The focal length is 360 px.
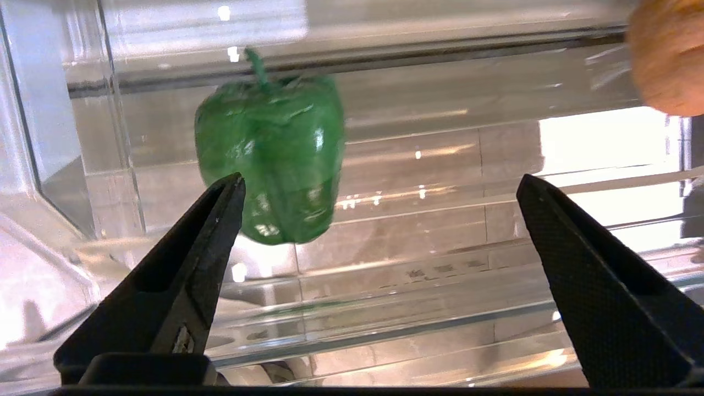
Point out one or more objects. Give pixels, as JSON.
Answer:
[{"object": "clear fridge drawer", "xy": [385, 308]}, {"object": "green pepper", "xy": [269, 148]}, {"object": "orange-brown fruit", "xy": [668, 55]}]

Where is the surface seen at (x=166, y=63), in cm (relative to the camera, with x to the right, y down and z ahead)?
(-13.9, -10.1, 26.1)

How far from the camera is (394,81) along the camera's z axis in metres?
0.307

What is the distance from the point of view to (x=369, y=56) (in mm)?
301

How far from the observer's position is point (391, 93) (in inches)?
12.14

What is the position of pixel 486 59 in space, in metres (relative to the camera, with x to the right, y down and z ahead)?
(0.116, -0.122, 0.308)

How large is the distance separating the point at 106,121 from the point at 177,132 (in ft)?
0.175

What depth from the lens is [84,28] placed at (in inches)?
9.58

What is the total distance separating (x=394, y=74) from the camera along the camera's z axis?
306 mm

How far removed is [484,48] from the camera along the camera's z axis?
1.002ft

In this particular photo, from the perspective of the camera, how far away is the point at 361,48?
11.60 inches

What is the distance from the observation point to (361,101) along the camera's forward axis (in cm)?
30.7

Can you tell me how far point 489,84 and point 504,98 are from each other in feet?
0.064

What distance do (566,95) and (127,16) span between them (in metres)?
0.350
